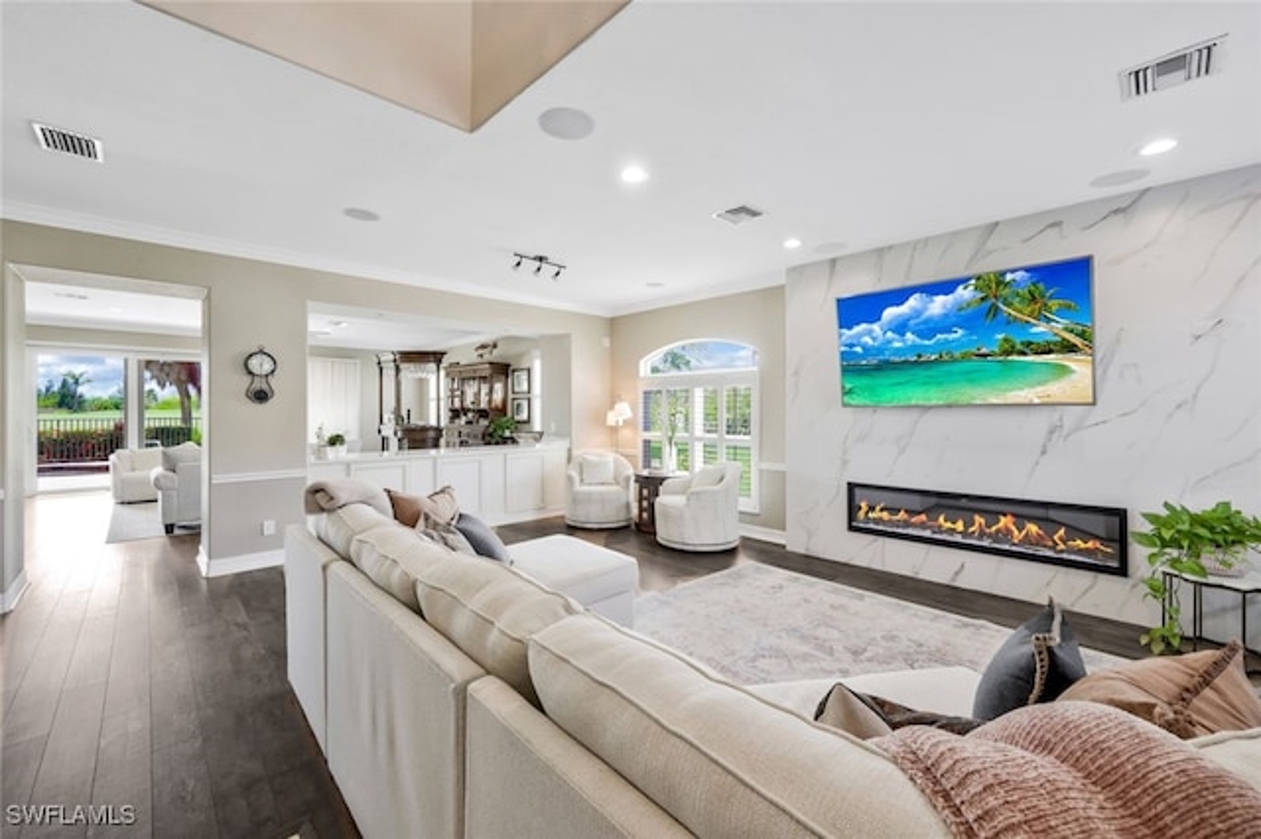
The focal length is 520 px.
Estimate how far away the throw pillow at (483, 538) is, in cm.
270.9
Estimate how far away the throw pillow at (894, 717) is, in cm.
97.2
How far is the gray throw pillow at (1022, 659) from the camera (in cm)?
105.7
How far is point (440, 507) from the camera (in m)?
2.814
